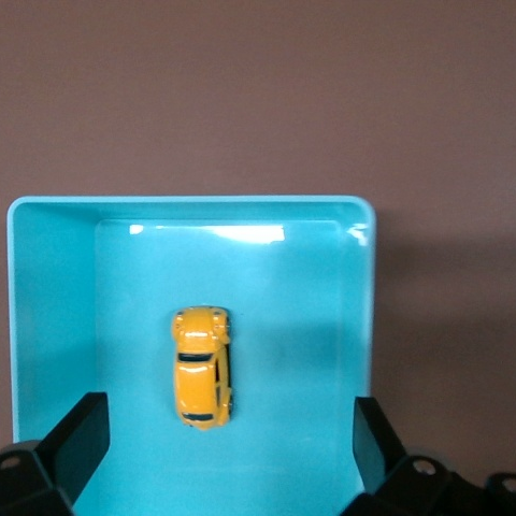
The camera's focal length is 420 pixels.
Distance from the jaw tips to the yellow beetle car at (198, 327) along the approach axis? In cm, please. Leave out the unit.

18

How far do the arm's fingertips sit from the turquoise bin at (102, 268)? In cm, please. Leave out the unit.

26

Left of the end effector or right of it, where's the yellow beetle car at (198, 327)?

left

